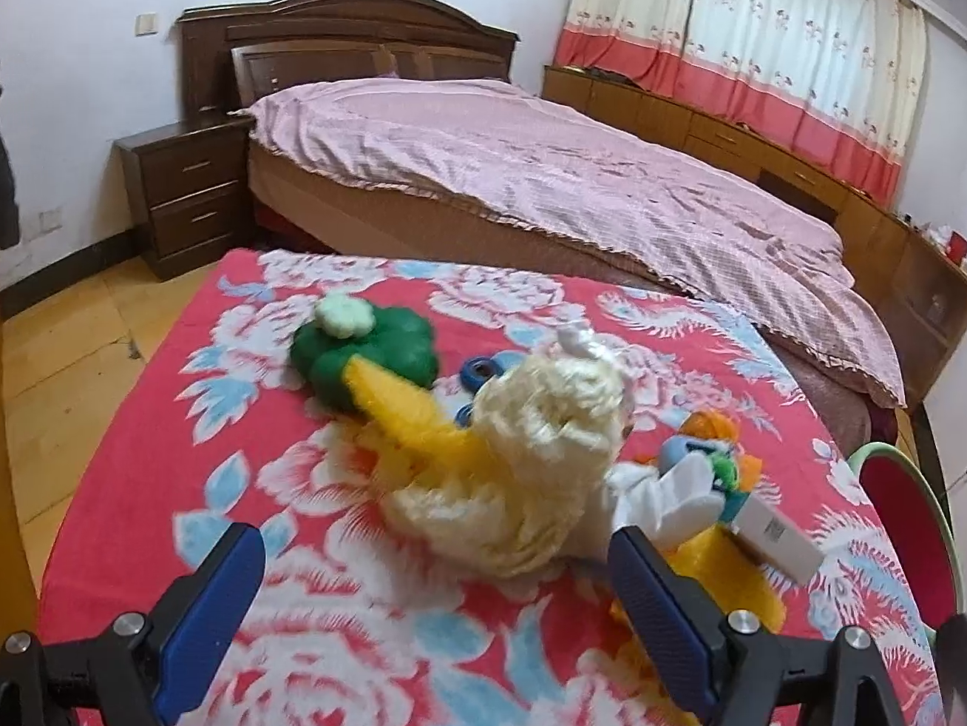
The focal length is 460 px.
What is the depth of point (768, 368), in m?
0.359
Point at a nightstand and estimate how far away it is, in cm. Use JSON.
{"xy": [183, 171], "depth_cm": 117.6}
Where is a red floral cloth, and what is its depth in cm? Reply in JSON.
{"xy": [397, 713], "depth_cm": 14.8}
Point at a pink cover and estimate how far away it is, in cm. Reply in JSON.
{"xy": [717, 218], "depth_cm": 94.0}
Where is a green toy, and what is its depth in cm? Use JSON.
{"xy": [401, 338], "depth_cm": 27.6}
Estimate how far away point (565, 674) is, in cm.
16.4
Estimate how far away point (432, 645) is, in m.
0.171
